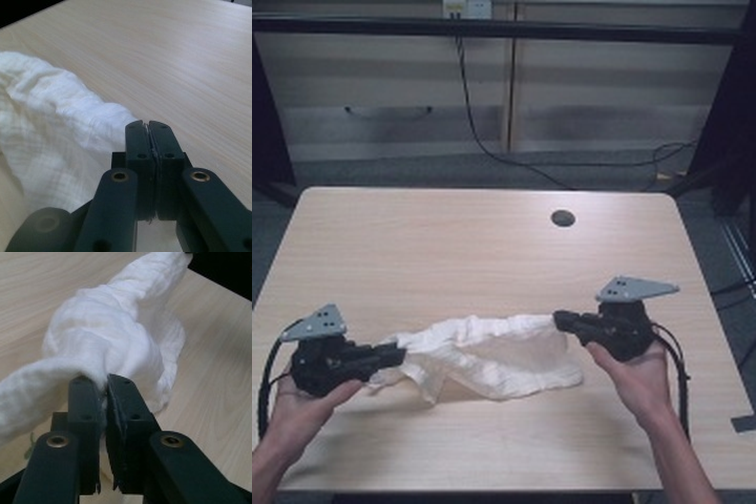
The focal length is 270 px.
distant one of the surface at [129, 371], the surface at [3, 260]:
the surface at [3, 260]
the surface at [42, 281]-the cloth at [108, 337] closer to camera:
the cloth at [108, 337]
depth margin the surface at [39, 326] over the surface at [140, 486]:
20.2 cm
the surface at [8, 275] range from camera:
32.9 cm
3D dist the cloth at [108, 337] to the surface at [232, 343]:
30.5 cm
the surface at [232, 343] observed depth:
41.2 cm
